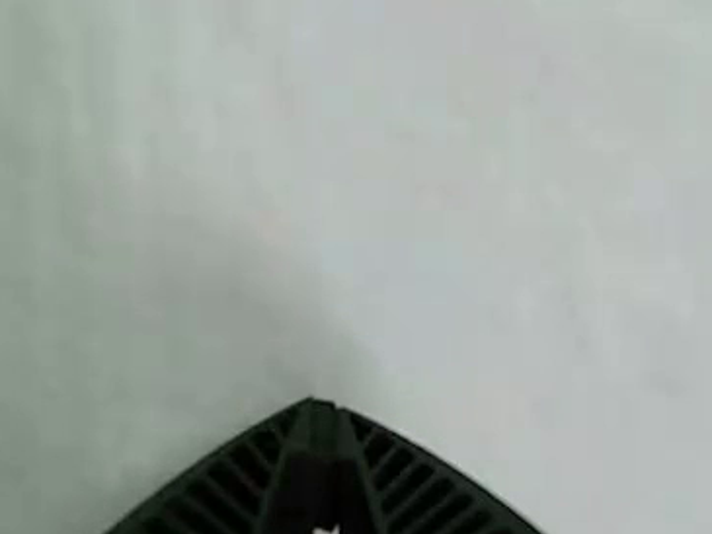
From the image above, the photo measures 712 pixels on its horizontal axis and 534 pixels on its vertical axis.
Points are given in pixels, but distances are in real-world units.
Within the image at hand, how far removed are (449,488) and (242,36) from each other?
0.218ft

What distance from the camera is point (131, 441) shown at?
0.133 metres

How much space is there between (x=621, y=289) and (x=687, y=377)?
0.050ft

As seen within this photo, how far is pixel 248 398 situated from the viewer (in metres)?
0.130

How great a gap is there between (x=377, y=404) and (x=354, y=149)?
37mm

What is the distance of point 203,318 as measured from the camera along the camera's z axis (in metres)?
0.129

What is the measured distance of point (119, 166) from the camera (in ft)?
0.419

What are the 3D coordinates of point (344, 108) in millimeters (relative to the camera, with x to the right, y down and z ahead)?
(-2, -22, 122)

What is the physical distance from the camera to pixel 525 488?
12.5cm

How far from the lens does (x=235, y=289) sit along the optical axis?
128 mm

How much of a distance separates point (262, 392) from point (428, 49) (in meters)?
0.054

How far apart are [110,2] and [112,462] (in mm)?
67

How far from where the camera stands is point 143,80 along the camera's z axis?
0.125 metres

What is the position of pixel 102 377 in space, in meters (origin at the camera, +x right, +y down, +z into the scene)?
(-0.038, 0.017, 0.133)

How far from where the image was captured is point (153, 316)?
0.428ft

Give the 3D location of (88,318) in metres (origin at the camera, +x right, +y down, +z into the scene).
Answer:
(-0.040, 0.008, 0.132)

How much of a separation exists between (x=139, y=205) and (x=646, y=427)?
7.8 cm

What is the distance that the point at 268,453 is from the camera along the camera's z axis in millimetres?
115
